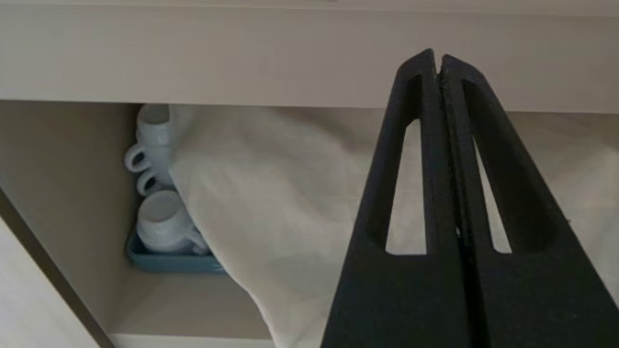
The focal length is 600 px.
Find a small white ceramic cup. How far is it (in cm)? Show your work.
Location: (167, 230)
Endpoints: (148, 196), (179, 251)
Span in the image = sqrt((179 - 148)^2 + (251 - 196)^2) = 63 px
Physical span ≈ 7.7 cm
Depth = focal length * physical span / span in the image = 600 * 7.7 / 63 = 73.3 cm
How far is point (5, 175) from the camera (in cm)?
50.9
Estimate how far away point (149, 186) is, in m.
0.758
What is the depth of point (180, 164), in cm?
68.4
